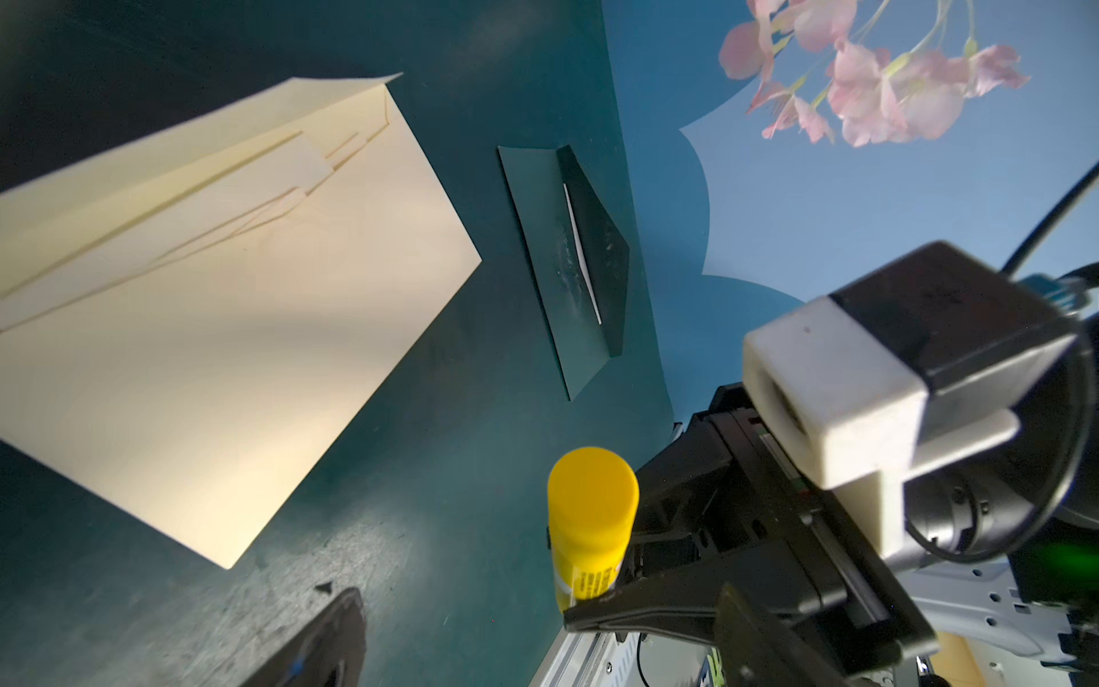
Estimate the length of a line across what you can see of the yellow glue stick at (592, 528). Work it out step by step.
Actual size ≈ 2.2 cm
Edges: (550, 530), (631, 527)
Size in the image = sqrt((631 - 550)^2 + (530 - 527)^2) = 81 px
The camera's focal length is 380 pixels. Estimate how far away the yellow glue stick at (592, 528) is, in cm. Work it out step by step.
Distance = focal length * actual size / size in the image = 380 * 2.2 / 81 = 10.3 cm
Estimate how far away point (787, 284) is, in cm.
55.9
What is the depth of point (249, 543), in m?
0.15
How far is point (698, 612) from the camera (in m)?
0.12
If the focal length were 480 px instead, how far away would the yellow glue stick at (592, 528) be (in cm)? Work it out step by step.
Distance = focal length * actual size / size in the image = 480 * 2.2 / 81 = 13.0 cm
